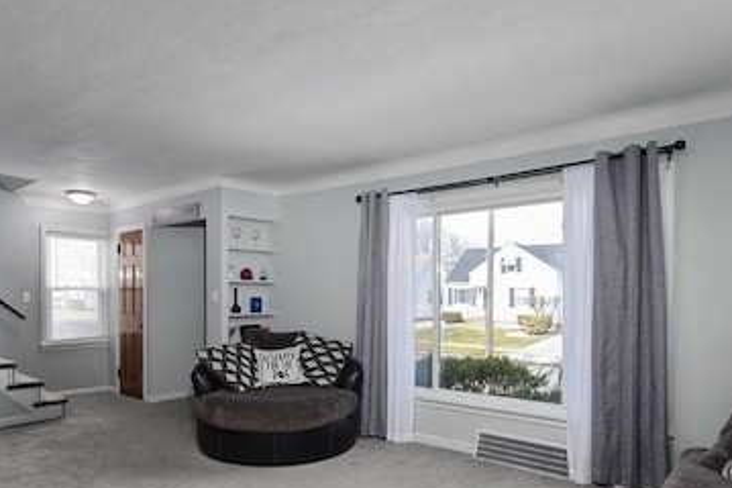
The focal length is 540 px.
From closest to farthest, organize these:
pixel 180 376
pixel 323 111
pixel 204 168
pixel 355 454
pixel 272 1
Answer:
pixel 272 1 < pixel 323 111 < pixel 355 454 < pixel 204 168 < pixel 180 376

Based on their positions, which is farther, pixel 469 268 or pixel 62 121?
pixel 469 268

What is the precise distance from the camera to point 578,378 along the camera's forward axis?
3765 mm

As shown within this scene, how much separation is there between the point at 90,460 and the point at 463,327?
126 inches

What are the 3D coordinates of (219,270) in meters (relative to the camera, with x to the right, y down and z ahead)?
(-1.51, 0.29, 5.44)

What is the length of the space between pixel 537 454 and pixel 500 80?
8.58 ft

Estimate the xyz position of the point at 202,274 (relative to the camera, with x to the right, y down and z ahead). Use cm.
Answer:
(-215, 42, 696)

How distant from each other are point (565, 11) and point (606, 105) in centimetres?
133

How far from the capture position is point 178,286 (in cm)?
661

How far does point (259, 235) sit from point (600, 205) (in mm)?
3498

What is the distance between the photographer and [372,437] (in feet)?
15.7

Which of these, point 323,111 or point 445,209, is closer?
point 323,111

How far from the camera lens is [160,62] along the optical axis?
2.82m

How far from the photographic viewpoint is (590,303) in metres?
3.80

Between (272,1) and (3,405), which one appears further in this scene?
(3,405)

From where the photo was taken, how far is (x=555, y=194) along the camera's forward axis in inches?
164

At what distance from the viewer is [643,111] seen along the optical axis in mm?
3658

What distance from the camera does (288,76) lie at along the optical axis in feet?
9.96

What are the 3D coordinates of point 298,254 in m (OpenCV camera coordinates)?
(-0.74, 0.13, 5.79)

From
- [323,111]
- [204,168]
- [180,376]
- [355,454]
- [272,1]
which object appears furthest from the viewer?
[180,376]

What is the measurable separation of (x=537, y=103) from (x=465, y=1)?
1377 mm

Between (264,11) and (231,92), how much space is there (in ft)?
3.24

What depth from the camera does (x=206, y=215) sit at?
18.5ft
